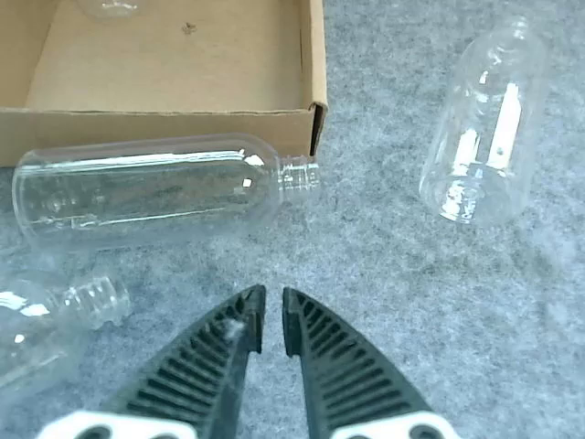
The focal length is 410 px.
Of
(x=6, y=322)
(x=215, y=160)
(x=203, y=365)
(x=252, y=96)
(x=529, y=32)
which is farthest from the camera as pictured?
(x=529, y=32)

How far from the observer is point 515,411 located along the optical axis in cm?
15.0

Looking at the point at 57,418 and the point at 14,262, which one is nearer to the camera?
the point at 57,418

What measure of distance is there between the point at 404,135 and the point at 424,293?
8.0 centimetres

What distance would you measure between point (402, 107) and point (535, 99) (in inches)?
2.81

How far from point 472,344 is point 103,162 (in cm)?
15.6

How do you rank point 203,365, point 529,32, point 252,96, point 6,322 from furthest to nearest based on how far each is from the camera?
1. point 529,32
2. point 252,96
3. point 6,322
4. point 203,365

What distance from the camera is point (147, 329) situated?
157mm

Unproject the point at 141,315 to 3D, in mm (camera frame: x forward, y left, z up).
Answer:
(160, 63, -37)

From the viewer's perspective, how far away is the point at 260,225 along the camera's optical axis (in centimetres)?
17.8

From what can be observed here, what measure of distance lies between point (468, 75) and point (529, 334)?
138mm

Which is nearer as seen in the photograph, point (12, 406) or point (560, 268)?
point (12, 406)

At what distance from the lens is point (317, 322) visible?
0.106m

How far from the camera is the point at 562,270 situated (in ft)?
0.572

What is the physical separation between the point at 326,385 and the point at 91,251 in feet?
0.422

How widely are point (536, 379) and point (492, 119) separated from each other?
0.407ft

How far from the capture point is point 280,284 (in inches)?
6.56

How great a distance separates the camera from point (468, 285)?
17.0 centimetres

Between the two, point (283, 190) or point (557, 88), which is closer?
point (283, 190)

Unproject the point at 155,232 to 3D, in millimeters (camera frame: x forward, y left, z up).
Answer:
(172, 61, -5)

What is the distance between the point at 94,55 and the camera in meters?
0.220

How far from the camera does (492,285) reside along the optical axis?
170mm

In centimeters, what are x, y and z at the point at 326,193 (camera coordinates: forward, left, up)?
(18.7, -1.1, 1.2)
